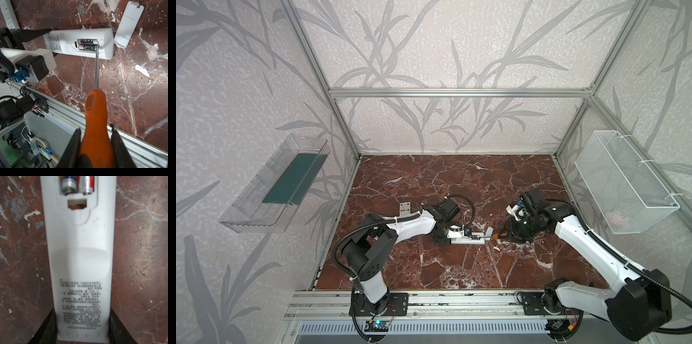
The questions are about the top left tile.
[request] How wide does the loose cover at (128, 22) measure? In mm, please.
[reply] 24mm.
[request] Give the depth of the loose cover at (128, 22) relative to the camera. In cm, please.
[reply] 16.3cm.
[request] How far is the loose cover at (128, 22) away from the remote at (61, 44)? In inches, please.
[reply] 5.8in.
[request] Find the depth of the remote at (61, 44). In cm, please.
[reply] 24.0cm.
